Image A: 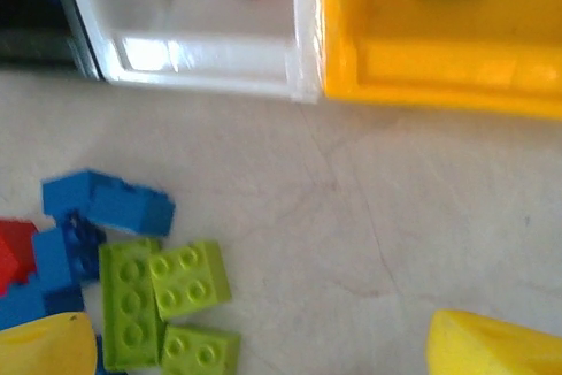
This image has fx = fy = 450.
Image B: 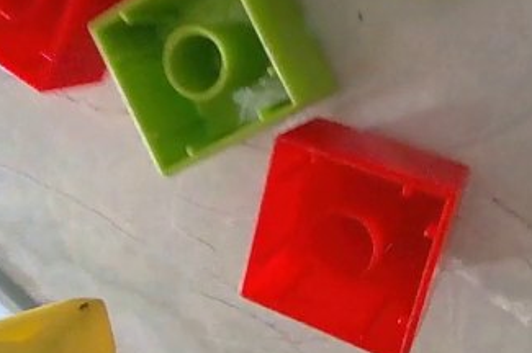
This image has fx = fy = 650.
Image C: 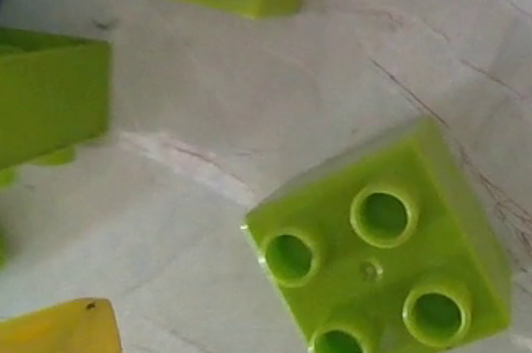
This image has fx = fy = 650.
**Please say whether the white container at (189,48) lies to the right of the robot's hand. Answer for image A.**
no

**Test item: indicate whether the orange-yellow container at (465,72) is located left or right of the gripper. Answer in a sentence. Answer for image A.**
Relative to the end effector, the orange-yellow container at (465,72) falls on the right.

